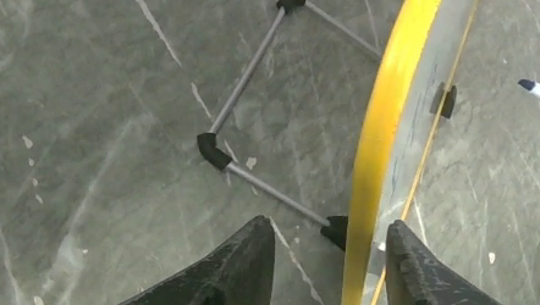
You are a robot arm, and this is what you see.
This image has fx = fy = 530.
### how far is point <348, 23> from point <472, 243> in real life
21.5 cm.

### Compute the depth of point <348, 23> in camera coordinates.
43.1 cm.

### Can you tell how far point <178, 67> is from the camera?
34.6 cm.

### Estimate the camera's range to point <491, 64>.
51.8 cm.

